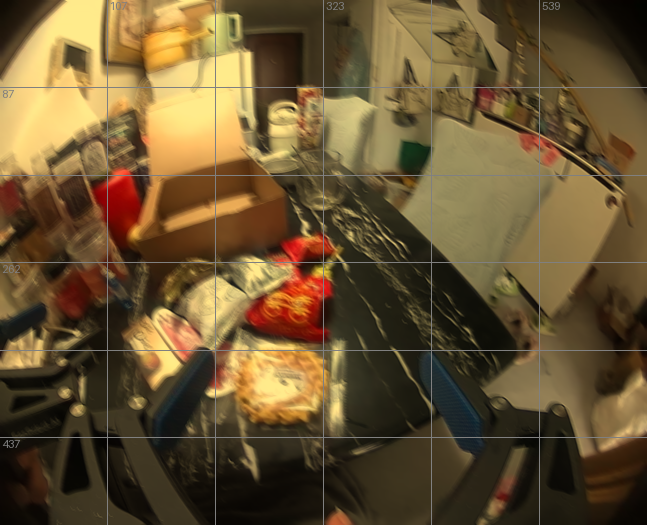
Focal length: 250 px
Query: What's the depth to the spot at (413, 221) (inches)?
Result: 31.0 inches.
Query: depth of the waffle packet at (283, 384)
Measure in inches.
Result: Maybe 8.4 inches.
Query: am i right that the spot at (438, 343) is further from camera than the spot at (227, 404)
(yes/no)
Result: yes
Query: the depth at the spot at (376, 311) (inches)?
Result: The spot at (376, 311) sits about 12.3 inches away.
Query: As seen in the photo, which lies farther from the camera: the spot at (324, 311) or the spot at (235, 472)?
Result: I think the spot at (324, 311).
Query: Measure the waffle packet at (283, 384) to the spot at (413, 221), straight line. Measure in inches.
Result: It comes to 28.8 inches.
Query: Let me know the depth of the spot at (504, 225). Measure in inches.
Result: Roughly 21.0 inches from the viewpoint.
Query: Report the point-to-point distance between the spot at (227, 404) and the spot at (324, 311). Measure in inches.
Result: approx 6.4 inches
